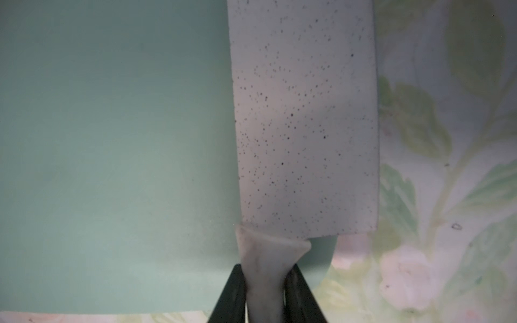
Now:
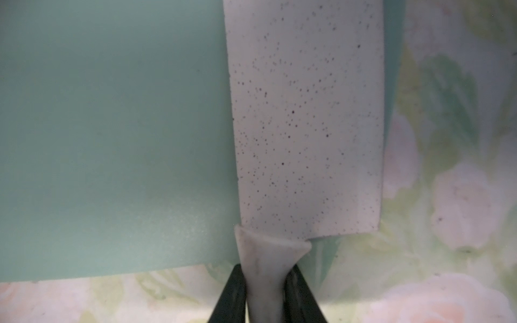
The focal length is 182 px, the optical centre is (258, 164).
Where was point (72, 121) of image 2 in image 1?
[104, 207]
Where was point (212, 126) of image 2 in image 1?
[205, 212]
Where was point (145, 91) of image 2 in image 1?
[155, 188]
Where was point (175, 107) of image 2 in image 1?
[177, 199]
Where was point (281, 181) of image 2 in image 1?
moved
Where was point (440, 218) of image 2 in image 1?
[388, 285]
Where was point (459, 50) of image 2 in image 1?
[399, 162]
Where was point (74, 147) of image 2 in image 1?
[106, 224]
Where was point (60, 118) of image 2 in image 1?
[95, 204]
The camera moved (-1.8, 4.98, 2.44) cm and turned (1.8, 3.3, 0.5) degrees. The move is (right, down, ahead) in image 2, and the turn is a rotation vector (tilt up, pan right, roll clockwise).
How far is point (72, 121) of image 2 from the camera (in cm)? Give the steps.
In image 1: (104, 207)
Lens distortion: small
With the camera's turn undone = (104, 207) rotated by (-1.8, -3.3, -0.5) degrees = (84, 217)
Parallax in y = 217 - 121 = 96 px
Pixels from centre = 217 - 164 = 53 px
Depth = (focal length * move down - pixels from centre * move ahead) / parallax = (182 * 4.98 - 53 * 2.44) / 96 = (906.36 - 129.32) / 96 = 777.04 / 96 = 8.1 cm
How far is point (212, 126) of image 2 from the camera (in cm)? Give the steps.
In image 1: (205, 212)
Lens distortion: small
With the camera's turn undone = (205, 212) rotated by (-1.8, -3.3, -0.5) degrees = (193, 220)
Parallax in y = 220 - 126 = 94 px
Pixels from centre = 220 - 164 = 56 px
Depth = (focal length * move down - pixels from centre * move ahead) / parallax = (182 * 4.98 - 56 * 2.44) / 94 = (906.36 - 136.64) / 94 = 769.72 / 94 = 8.2 cm
